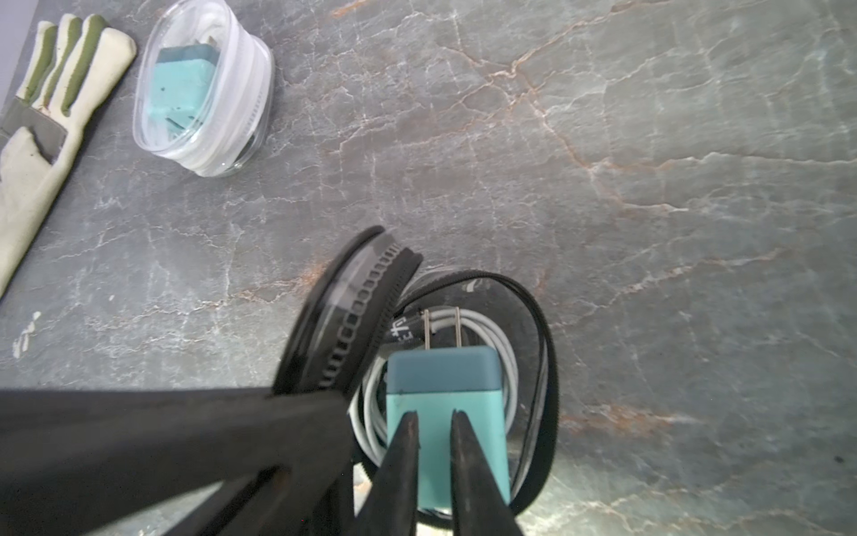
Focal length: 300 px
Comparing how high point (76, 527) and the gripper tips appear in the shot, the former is lower.
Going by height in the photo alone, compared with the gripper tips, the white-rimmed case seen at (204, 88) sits higher.
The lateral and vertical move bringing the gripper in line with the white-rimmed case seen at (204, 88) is 5 inches left and 4 inches up.
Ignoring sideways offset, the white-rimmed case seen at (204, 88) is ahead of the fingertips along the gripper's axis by 6 inches.
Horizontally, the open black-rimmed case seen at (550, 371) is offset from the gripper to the right.
